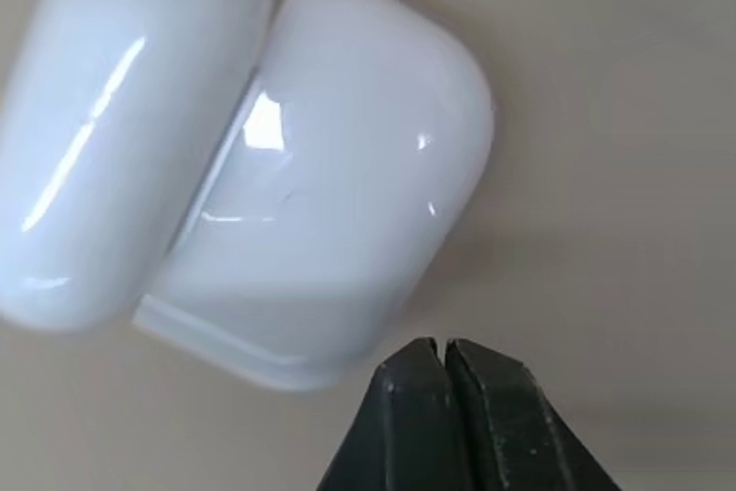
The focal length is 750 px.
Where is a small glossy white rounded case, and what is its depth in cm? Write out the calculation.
Position in the image: (236, 181)
Endpoints: (18, 64), (450, 226)
Apparent size = √((450 - 18)² + (226 - 64)²) = 461 px
True size ≈ 5.0 cm
Depth = focal length · true size / apparent size = 750 · 5.0 / 461 = 8.1 cm
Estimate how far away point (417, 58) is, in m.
0.08
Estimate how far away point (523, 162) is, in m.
0.09
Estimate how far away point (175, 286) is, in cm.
9.0
